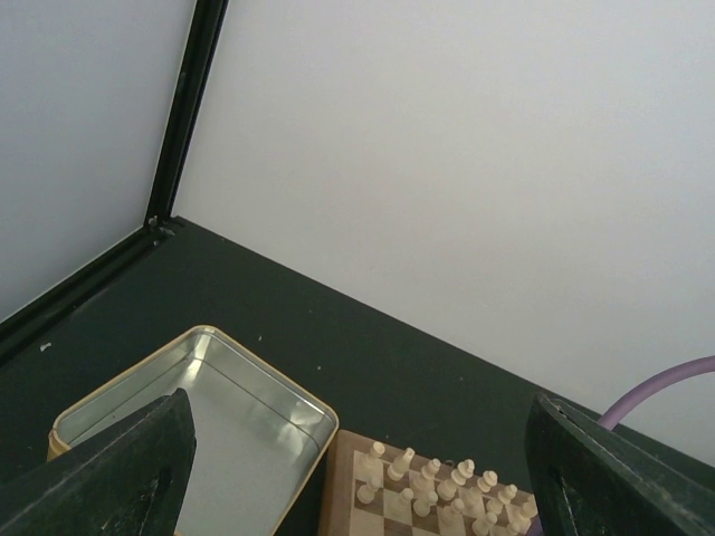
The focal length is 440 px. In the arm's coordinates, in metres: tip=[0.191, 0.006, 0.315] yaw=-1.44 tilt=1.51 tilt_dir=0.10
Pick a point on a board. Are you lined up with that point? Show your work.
Board: at (346, 516)
Going straight down, the gripper lands: below the picture
Gap right in the picture: about 0.122 m
Gap up in the picture: about 0.164 m
Picture right, in the arm's axes = (cos(yaw), sin(yaw)) = (cos(-1.44), sin(-1.44)) = (0.130, -0.991)
Picture up, in the arm's axes = (-sin(yaw), cos(yaw)) = (0.991, 0.130)
Move = gap right * picture right + gap up * picture up = 0.122 * (0.130, -0.991) + 0.164 * (0.991, 0.130) = (0.178, -0.100) m
Target = tip + move = (0.191, 0.006) + (0.178, -0.100) = (0.369, -0.094) m
Distance to move = sqrt(0.178^2 + (-0.100)^2) = 0.204 m
Lined up (within 0.02 m)? 0.204 >= 0.02, so no
